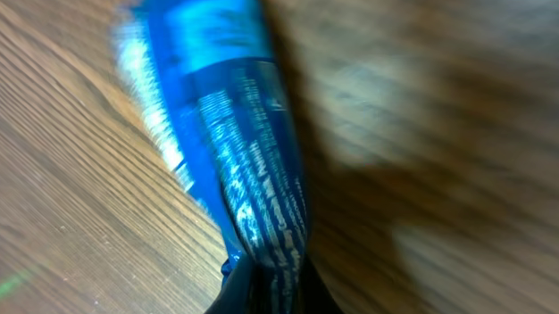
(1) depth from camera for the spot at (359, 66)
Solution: about 9.1 cm
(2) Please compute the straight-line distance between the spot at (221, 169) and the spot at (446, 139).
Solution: about 6.7 cm
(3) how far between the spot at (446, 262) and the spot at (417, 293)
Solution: about 1.7 cm
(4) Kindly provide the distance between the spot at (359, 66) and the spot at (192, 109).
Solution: about 5.3 cm
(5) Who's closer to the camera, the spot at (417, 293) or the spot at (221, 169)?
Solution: the spot at (221, 169)
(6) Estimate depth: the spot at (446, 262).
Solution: about 9.7 cm
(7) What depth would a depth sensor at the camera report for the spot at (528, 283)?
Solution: about 8.9 cm
